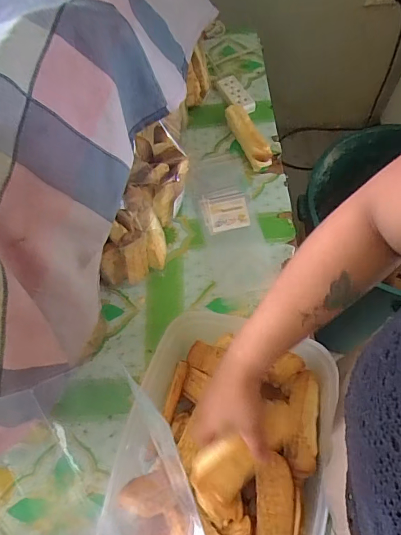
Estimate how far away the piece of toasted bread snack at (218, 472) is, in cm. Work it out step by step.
Endpoints: (190, 468), (255, 468)
Physical size: about 6.8 cm
Size in the image = 255 - 190 = 65 px
Focal length: about 420 px
Depth = focal length * physical size / size in the image = 420 * 6.8 / 65 = 43.9 cm
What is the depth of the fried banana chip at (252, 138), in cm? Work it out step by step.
Endpoints: (231, 104), (267, 167)
Physical size: about 14.5 cm
Size in the image = sqrt((267 - 231)^2 + (167 - 104)^2) = 73 px
Depth = focal length * physical size / size in the image = 420 * 14.5 / 73 = 83.4 cm
